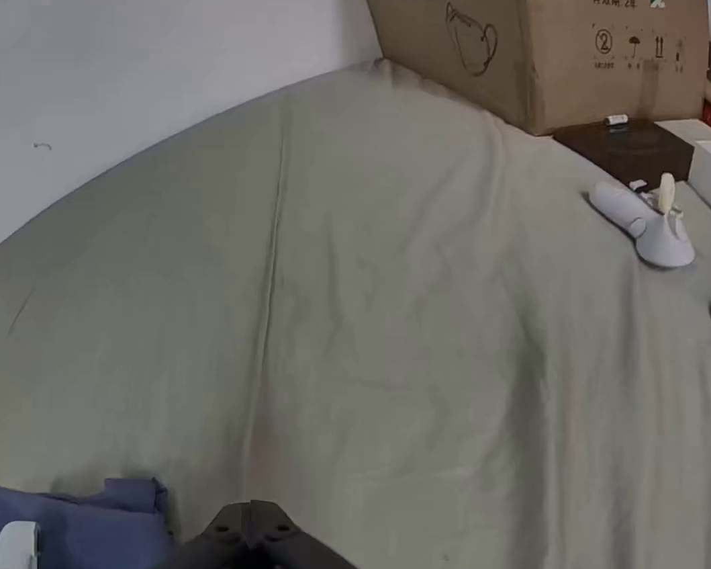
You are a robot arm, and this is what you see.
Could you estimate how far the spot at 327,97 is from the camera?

around 76.0 centimeters

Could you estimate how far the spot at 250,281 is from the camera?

around 38.9 centimeters

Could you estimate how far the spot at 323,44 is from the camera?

around 88.6 centimeters

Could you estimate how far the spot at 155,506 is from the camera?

around 21.7 centimeters

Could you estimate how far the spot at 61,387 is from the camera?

around 33.3 centimeters

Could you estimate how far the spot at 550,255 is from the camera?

around 34.8 centimeters

